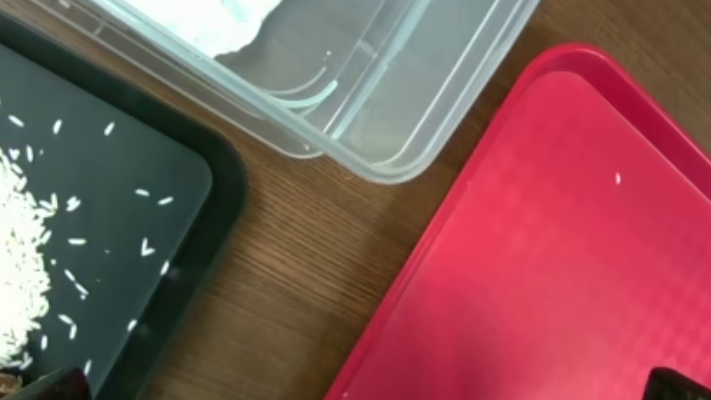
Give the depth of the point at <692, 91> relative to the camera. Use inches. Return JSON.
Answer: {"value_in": 14.8}
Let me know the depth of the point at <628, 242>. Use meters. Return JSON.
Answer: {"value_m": 0.364}
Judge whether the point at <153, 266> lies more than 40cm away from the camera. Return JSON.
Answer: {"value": false}
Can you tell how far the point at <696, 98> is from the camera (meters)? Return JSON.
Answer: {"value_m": 0.377}
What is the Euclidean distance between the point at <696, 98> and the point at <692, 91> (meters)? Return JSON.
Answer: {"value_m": 0.006}
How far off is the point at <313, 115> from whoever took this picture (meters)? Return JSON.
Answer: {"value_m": 0.280}
